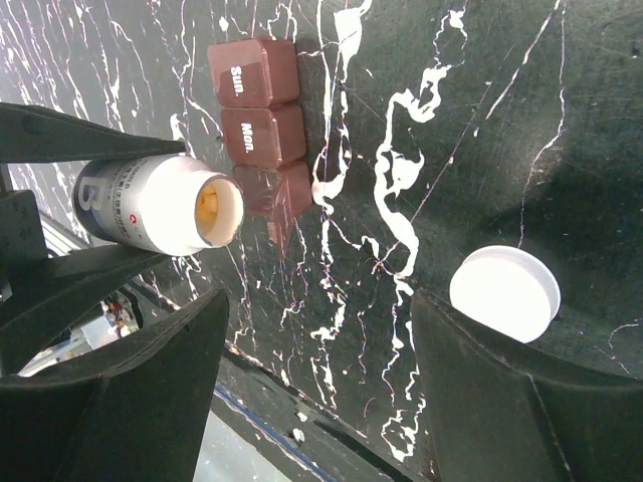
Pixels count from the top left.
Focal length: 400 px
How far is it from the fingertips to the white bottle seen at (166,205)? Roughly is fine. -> approximately 0.08 metres
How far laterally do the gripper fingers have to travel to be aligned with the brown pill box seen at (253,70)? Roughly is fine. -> left by 0.03 metres
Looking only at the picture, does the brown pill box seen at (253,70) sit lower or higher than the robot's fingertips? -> higher
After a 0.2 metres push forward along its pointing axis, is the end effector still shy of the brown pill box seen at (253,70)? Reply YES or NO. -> NO
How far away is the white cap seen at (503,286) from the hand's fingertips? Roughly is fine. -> approximately 0.07 metres
